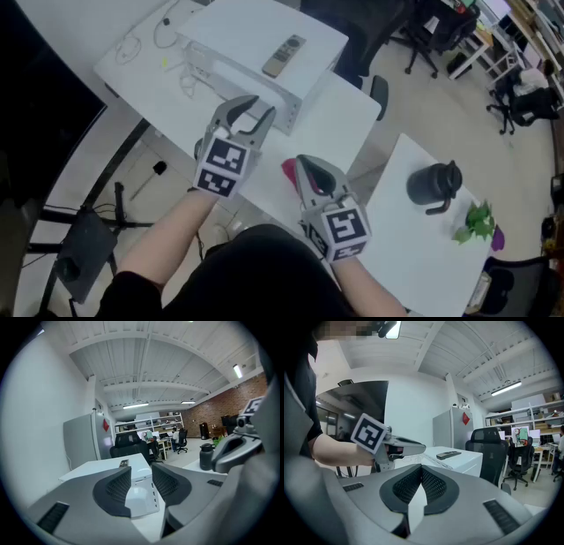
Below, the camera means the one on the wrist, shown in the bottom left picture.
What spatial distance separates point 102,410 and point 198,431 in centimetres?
608.3

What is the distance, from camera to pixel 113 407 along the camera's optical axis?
3335 mm

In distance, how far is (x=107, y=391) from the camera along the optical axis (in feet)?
6.160

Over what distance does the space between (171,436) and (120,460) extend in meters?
3.354

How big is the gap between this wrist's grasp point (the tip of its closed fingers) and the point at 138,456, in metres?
0.337

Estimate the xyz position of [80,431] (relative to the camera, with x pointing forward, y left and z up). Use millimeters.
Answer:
(595, 689, 5)

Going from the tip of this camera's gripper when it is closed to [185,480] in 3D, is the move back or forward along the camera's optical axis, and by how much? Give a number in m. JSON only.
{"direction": "back", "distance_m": 0.056}

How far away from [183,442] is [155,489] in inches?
116.05

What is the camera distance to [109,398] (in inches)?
99.73

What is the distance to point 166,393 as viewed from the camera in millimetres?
2914

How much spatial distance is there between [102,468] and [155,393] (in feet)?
11.137

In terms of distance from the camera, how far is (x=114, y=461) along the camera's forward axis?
392mm

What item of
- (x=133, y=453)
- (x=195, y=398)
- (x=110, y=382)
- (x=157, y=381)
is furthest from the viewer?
(x=195, y=398)

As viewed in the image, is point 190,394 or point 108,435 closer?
point 108,435

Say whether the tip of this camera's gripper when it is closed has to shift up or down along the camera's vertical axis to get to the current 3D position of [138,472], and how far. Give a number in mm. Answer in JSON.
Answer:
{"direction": "down", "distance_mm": 100}

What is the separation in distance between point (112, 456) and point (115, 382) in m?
2.175

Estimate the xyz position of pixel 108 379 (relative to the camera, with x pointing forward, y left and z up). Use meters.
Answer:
(1.526, 0.946, 1.556)

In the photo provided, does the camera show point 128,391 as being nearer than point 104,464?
No

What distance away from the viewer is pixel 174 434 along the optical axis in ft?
9.215

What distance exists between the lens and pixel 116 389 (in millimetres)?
1890

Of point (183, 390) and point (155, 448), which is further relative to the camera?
point (183, 390)

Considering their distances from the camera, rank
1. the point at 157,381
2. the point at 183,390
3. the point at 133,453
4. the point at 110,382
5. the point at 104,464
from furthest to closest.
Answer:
1. the point at 183,390
2. the point at 157,381
3. the point at 110,382
4. the point at 133,453
5. the point at 104,464

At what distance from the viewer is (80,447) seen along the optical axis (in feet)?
1.912

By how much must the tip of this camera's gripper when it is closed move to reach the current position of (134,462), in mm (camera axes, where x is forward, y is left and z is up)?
(221, 43, -111)

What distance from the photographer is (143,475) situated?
7.90 inches

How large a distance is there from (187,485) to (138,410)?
3990 millimetres

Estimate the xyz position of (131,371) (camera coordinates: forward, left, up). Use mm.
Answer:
(1466, 275, 1716)
